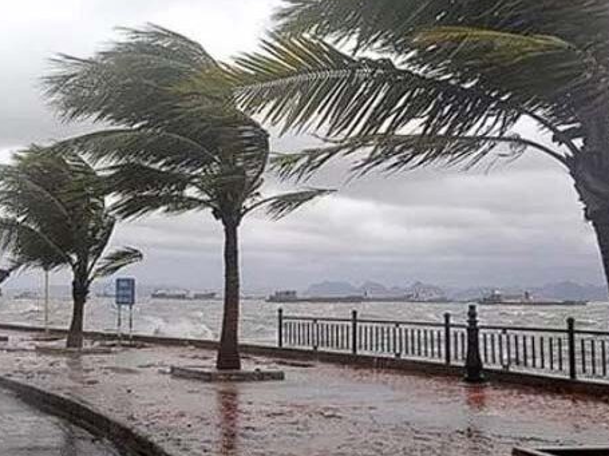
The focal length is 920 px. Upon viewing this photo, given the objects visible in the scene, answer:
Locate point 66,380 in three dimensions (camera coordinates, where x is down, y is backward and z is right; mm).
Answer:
(2639, -15649, -4118)

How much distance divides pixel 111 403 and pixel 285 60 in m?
6.52

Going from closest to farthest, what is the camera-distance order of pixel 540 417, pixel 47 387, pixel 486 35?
pixel 486 35 < pixel 540 417 < pixel 47 387

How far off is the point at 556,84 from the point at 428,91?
1025 mm

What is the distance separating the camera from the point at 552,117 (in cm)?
772

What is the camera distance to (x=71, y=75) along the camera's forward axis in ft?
56.2

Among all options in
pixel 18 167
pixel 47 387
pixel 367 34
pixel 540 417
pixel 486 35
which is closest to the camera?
pixel 486 35

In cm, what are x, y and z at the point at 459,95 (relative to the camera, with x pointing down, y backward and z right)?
(-108, -760, 126)

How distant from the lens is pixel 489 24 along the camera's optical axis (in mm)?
7504

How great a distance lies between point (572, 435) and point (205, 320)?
216ft

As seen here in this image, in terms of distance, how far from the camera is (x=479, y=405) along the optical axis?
12.4 meters

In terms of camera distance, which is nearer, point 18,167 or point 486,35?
point 486,35

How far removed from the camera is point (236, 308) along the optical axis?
16.9 m

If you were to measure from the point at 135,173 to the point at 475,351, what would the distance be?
6715 mm

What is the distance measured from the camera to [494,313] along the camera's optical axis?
136ft

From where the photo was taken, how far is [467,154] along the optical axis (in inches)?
313

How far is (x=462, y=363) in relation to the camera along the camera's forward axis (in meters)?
17.0

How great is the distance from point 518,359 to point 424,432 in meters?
9.25

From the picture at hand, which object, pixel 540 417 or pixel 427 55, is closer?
pixel 427 55

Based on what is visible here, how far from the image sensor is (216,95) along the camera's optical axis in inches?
327

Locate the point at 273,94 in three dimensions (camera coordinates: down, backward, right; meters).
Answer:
(-1.13, -7.81, -0.26)

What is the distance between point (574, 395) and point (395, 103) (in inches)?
303

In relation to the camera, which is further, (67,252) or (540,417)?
(67,252)
